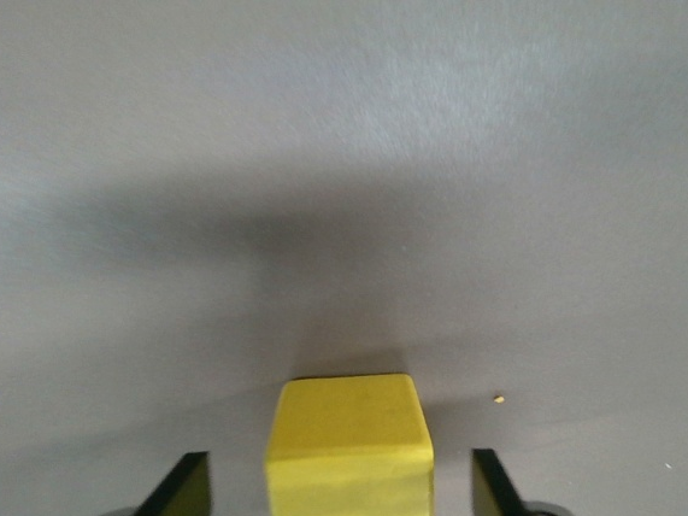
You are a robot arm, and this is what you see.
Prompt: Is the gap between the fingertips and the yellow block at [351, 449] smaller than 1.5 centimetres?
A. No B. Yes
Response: A

